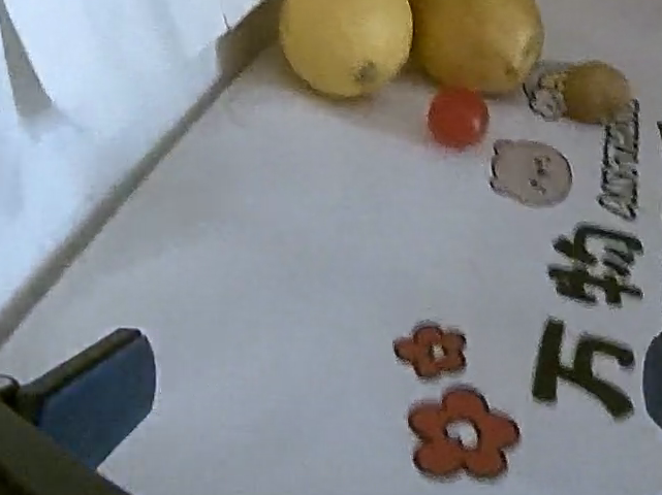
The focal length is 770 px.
Q1. So in this shot, is the yellow lemon right or left of the small red tomato at pixel (459, 118)?
A. left
B. right
A1. A

Q2. If the robot picked up the small red tomato at pixel (459, 118), which way would it have to carry it in the image to reach the yellow lemon, down or up?
A. down
B. up
A2. B

Q3. In this photo, with respect to the small red tomato at pixel (459, 118), does the brown kiwi appear left or right?
A. right
B. left
A3. A

Q4. In the wrist camera image, does the brown kiwi need to be moved right or left to be at the tan pear-like fruit at pixel (478, 26)?
A. right
B. left
A4. B

Q5. The gripper's maximum opening is 2 inches. Is the small red tomato at pixel (459, 118) too wide to go between the fingers?
A. No
B. Yes
A5. A

Q6. Vertically in the frame, which direction is the tan pear-like fruit at pixel (478, 26) from the small red tomato at pixel (459, 118): down or up?
A. up
B. down
A6. A

